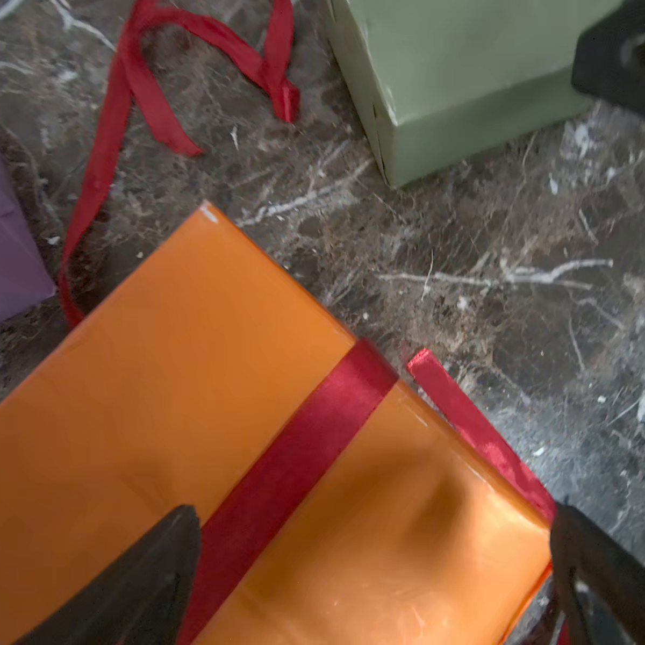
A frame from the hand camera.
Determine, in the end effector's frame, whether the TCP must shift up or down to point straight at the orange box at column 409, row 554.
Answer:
The gripper should go down.
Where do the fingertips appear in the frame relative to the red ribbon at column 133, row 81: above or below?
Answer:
In the frame, the fingertips are below the red ribbon at column 133, row 81.
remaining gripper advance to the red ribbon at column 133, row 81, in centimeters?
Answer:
I'd say 24.3 cm.
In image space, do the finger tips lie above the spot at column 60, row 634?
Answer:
Yes.
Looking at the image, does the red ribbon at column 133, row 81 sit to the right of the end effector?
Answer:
No.
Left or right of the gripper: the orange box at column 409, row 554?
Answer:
From what I can see, right.
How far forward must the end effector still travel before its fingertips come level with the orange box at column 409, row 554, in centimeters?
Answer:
1.2 cm.
